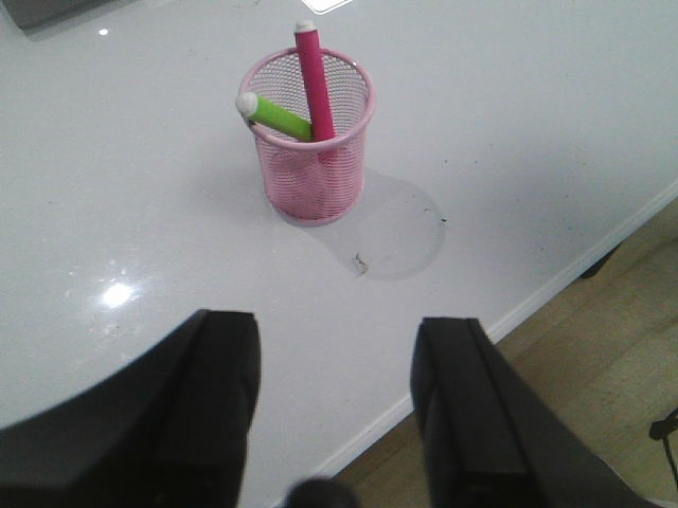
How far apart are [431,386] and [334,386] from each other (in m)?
0.259

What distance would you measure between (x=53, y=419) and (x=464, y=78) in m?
0.460

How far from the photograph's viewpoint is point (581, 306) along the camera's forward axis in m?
1.139

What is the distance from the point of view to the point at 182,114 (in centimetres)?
45.7

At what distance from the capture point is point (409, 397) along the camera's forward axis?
0.341 m

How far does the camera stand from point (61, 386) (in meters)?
0.344

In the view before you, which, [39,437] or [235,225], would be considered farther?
[235,225]

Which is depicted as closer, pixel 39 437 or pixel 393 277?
pixel 39 437

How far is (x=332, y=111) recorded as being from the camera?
381mm

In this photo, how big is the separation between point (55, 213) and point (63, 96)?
0.123m

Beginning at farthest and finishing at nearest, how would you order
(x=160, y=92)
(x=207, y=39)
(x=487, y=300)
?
(x=207, y=39) → (x=160, y=92) → (x=487, y=300)

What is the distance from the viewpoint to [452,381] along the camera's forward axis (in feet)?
0.303

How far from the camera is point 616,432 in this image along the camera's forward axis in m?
1.020

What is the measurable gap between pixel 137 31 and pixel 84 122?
11.5 centimetres

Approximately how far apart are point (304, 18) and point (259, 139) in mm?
237

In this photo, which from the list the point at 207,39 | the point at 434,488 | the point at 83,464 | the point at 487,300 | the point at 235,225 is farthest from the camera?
the point at 207,39

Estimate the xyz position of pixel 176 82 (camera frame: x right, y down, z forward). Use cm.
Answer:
(-14.9, -13.5, 47.5)

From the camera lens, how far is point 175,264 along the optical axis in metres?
0.388

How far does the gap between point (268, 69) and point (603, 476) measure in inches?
12.74

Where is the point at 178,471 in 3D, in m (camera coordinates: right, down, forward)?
(-0.023, 0.035, 0.075)

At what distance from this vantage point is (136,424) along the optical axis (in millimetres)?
74

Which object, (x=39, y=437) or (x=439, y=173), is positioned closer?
(x=39, y=437)

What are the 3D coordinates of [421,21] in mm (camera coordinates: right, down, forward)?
(79, -205, 511)
